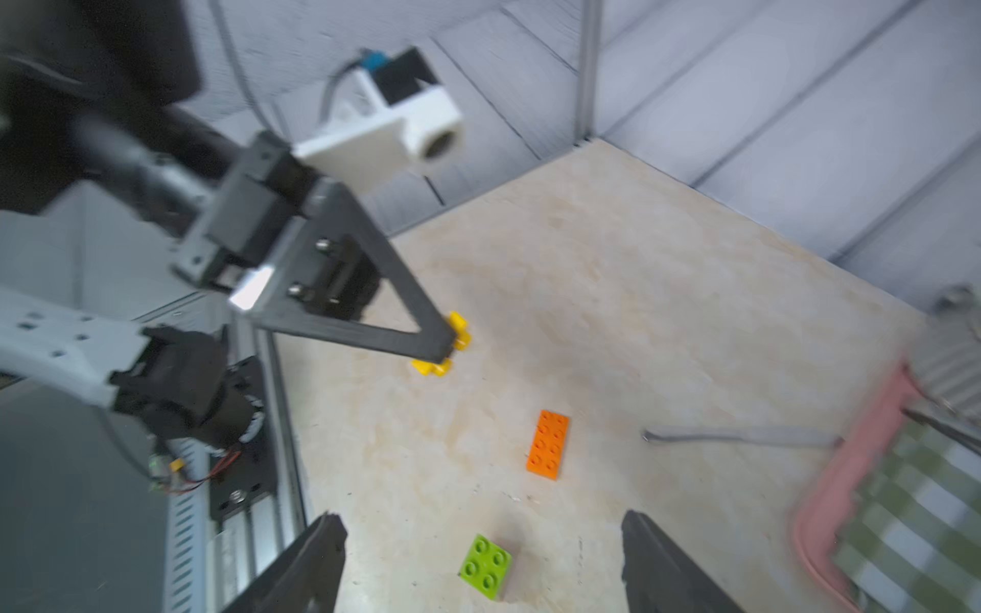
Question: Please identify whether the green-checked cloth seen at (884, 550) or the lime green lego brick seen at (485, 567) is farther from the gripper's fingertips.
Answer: green-checked cloth

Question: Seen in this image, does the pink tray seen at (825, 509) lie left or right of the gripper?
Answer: right

